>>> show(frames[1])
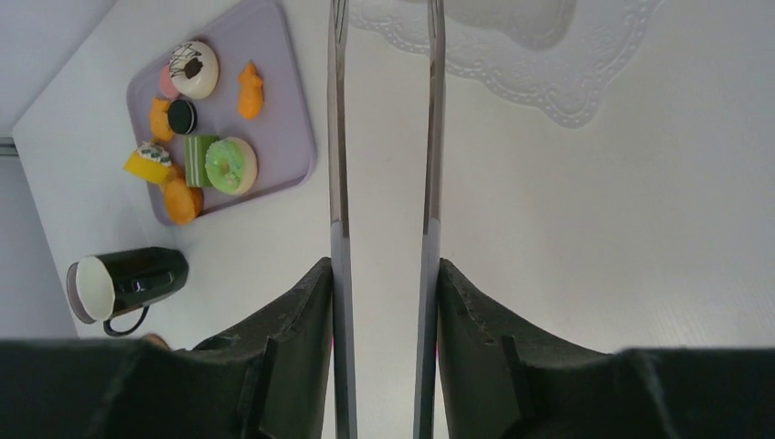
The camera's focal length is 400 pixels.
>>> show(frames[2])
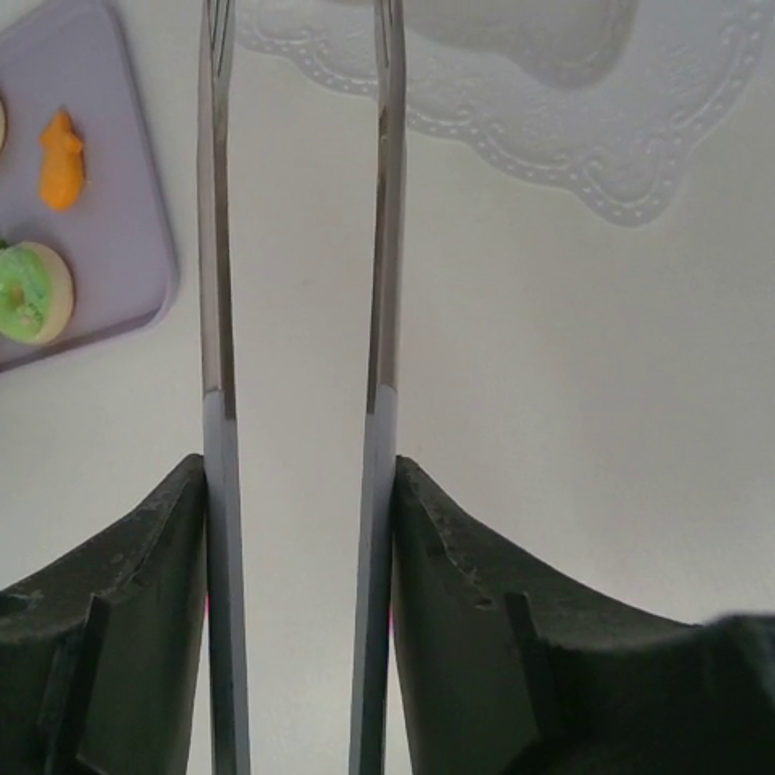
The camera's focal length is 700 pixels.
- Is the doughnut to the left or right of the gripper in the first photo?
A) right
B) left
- B
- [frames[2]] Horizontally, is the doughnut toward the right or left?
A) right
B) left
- B
